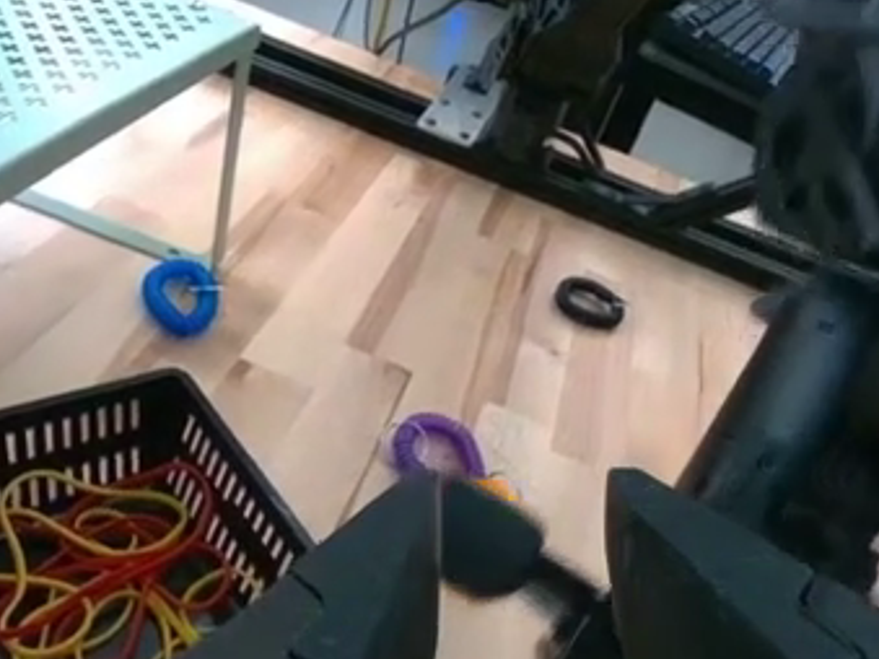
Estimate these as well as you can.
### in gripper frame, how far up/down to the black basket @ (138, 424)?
It's 91 millimeters down in the gripper's frame.

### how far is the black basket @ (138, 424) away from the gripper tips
Something like 276 millimeters.

